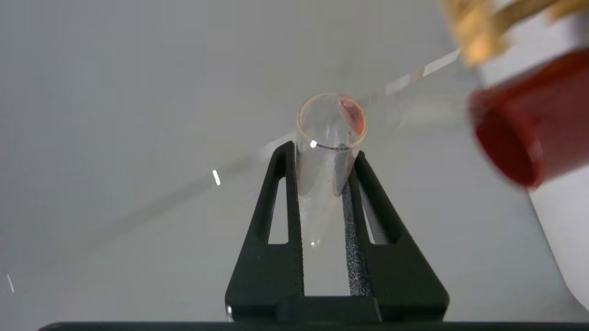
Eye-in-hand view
### If I drew a straight line from point [494, 260] to point [28, 158], how long would it be? Give it in cm. Answer in a sentence.
The actual distance between point [494, 260] and point [28, 158] is close to 76.1 centimetres.

### Who's farther from the camera here, point [28, 158] or point [462, 168]? Answer in a sentence.
Of point [28, 158] and point [462, 168], the one sitting further away is point [28, 158].

### Need depth of point [494, 260] from the camera. Give it in cm. Answer in a sentence.
The camera is separated from point [494, 260] by 44.8 centimetres.

### From the camera, how far is point [72, 182]? Give it in cm. Answer in a sentence.
The estimated depth of point [72, 182] from the camera is 48.9 centimetres.

### How far from the camera would you say point [555, 65] is? Give it in cm. Answer in a sentence.
Point [555, 65] lies at roughly 19.8 centimetres from the camera.

